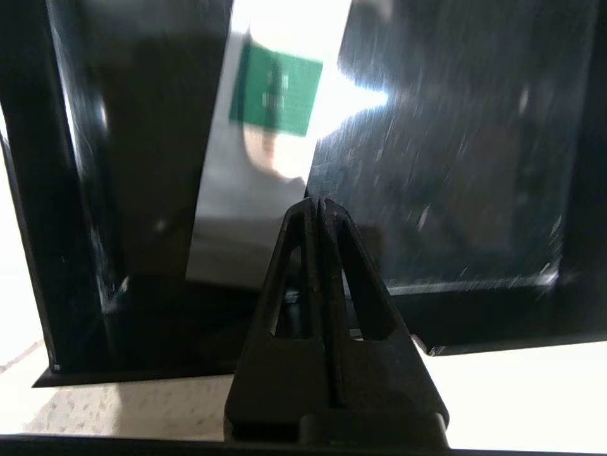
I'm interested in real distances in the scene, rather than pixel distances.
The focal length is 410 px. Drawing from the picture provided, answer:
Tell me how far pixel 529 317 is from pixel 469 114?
0.08 meters

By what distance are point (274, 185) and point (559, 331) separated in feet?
0.38

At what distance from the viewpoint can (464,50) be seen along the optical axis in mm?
153

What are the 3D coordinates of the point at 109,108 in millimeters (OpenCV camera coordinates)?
(-70, -43, 143)

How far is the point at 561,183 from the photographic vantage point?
6.63 inches

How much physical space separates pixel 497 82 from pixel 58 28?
0.16m

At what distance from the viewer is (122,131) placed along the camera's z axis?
0.15 metres

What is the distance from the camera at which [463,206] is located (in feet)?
0.55

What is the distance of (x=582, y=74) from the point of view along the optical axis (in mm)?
158

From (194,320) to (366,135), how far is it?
96 mm

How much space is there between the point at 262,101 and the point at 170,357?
0.09 meters

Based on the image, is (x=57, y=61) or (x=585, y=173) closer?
(x=57, y=61)

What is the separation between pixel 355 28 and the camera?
146 mm

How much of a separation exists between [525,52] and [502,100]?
0.02 m

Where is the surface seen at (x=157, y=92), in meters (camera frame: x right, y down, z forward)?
(-0.052, -0.048, 0.144)

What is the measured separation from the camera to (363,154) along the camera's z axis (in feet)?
0.52

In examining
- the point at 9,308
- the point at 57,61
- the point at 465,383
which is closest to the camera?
the point at 57,61

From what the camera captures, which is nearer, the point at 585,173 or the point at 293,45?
the point at 293,45

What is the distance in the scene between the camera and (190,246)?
6.23 inches

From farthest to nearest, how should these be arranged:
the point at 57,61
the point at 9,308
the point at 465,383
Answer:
the point at 465,383, the point at 9,308, the point at 57,61

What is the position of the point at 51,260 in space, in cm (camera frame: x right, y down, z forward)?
(-8.3, 1.1, 13.0)

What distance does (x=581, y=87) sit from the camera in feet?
0.52
